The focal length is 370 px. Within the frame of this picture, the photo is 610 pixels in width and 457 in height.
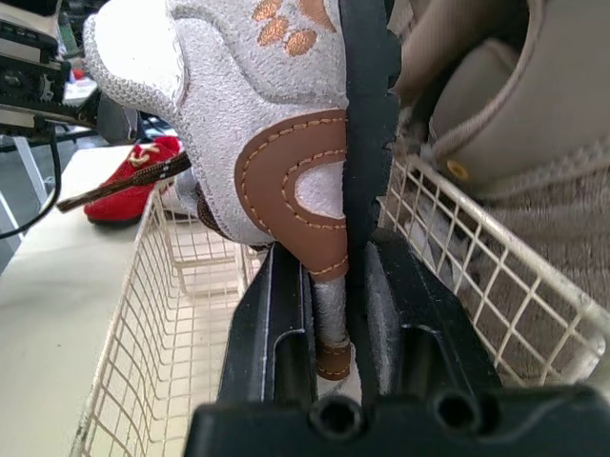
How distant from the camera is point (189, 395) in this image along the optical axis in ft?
0.87

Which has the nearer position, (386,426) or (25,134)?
(386,426)

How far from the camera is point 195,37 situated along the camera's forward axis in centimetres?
6.4

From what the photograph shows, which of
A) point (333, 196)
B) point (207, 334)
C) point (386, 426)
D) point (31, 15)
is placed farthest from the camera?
point (207, 334)

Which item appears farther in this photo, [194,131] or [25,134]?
[25,134]

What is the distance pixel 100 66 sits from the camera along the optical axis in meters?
0.07

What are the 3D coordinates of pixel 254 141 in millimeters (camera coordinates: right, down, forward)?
(-9, -15, 67)

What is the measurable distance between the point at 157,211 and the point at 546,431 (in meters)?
0.30

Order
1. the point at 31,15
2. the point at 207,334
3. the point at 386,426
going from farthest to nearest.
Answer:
the point at 207,334 > the point at 31,15 > the point at 386,426

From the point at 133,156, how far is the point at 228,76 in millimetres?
470

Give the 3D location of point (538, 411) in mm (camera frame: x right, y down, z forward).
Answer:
(29, 23, 46)

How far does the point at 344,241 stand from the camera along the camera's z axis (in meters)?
0.07

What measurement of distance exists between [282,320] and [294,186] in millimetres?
24

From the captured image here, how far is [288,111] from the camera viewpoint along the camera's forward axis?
0.218 feet

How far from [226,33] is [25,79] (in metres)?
0.22

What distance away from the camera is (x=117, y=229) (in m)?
0.43

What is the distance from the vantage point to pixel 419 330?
0.06 meters

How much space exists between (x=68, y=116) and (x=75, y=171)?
37.3cm

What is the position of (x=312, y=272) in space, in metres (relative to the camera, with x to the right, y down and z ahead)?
(0.001, 0.009, 0.076)

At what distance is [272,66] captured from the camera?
0.06 metres

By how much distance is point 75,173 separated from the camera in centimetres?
54.8

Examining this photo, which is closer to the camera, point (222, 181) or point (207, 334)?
point (222, 181)
